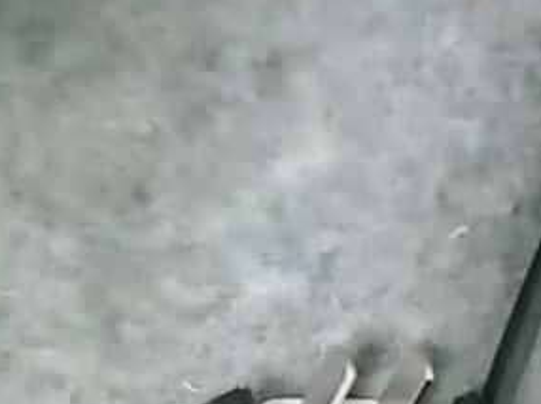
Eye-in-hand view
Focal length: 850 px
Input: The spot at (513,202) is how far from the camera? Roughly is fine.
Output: about 12 cm
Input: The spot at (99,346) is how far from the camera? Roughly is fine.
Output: about 13 cm
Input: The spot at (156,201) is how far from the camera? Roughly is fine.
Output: about 12 cm
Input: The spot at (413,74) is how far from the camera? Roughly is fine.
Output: about 11 cm
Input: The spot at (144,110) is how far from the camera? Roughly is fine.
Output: about 11 cm
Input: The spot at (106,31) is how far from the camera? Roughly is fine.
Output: about 11 cm
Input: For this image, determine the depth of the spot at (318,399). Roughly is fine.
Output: about 12 cm
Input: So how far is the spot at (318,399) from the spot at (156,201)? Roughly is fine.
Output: about 4 cm
